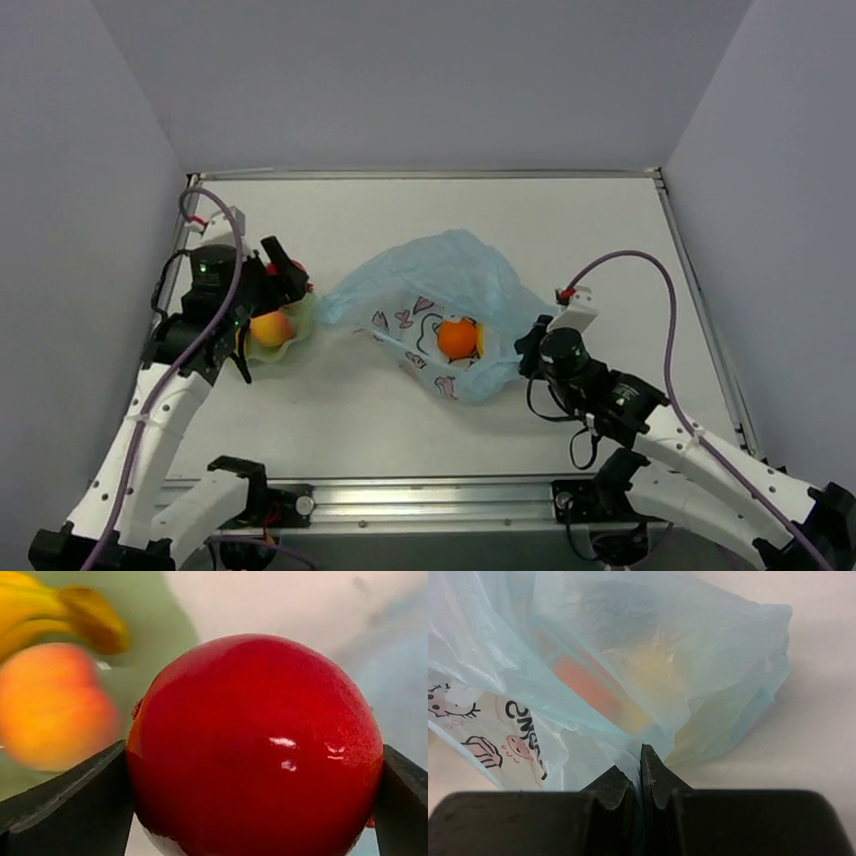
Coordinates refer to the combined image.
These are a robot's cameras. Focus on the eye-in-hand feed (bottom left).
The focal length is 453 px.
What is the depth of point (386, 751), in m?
0.133
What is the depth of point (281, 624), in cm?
41.0
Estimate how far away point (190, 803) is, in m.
0.110
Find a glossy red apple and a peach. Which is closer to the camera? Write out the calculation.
Glossy red apple: at (254, 760), depth ~ 10.7 cm
Peach: at (48, 705), depth ~ 26.0 cm
Comparison: 10.7 < 26.0
Closer: glossy red apple
